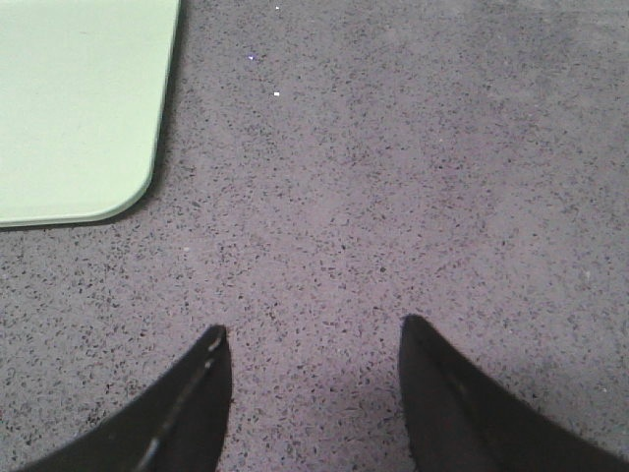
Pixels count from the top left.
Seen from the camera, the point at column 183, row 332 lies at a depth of ten inches.
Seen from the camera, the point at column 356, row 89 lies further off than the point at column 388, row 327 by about four inches.
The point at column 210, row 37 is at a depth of sixteen inches.
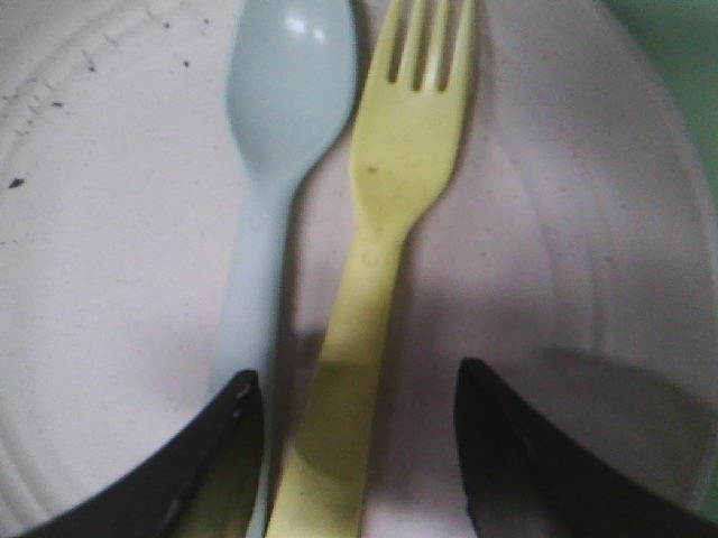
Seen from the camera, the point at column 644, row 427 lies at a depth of four inches.
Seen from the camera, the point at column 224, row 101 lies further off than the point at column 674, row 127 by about one inch.
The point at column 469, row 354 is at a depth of five inches.
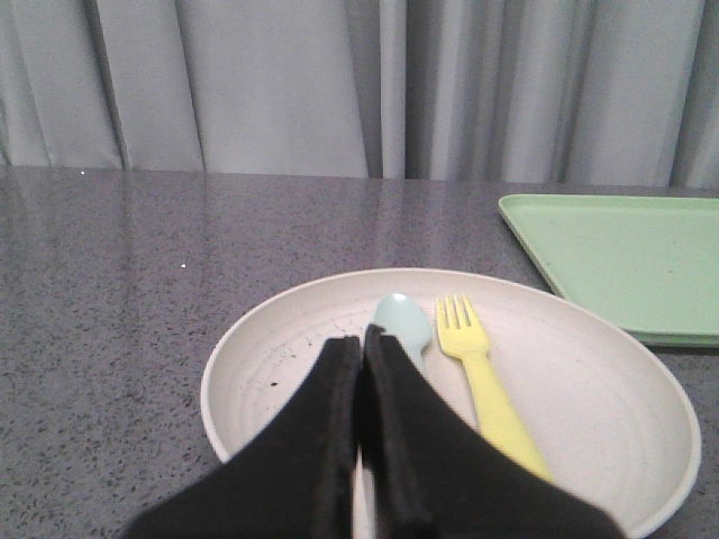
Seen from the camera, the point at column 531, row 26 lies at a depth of twenty-four inches.
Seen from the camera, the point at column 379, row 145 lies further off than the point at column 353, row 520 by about twenty-three inches.
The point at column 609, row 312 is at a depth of fourteen inches.
